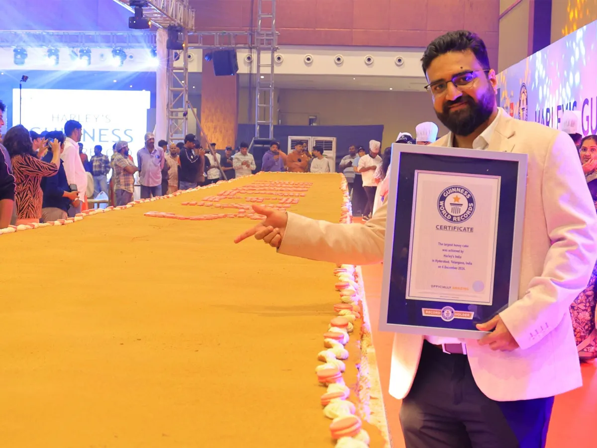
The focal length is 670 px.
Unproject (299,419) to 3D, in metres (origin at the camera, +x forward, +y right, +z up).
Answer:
(1.00, 0.00, -0.29)

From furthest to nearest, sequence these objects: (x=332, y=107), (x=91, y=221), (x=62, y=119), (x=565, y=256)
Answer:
(x=332, y=107)
(x=62, y=119)
(x=91, y=221)
(x=565, y=256)

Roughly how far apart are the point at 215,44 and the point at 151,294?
11.9 meters

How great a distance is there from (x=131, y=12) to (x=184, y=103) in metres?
2.64

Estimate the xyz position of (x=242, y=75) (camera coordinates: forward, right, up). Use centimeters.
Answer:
(1664, -141, 369)

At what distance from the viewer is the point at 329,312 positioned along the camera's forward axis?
169 cm

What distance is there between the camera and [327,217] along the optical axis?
3914 millimetres

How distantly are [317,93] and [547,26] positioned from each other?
28.8ft

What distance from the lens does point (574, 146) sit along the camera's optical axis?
3.99 ft

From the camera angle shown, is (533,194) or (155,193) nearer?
(533,194)

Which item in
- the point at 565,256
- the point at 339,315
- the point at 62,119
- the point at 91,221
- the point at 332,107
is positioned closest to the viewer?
the point at 565,256

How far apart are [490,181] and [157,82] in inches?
475

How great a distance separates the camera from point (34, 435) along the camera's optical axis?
91 cm

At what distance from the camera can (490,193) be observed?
119 centimetres

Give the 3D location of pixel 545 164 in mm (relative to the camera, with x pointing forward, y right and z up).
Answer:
(1192, 441, 106)

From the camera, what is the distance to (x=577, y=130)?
4.54 metres

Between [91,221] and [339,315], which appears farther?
[91,221]

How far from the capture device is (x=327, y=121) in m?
19.5

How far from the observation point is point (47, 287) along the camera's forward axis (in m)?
1.87

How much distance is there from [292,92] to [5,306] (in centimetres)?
1828

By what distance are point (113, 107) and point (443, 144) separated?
14.6m

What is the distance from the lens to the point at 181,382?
1137mm

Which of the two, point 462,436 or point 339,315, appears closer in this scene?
point 462,436
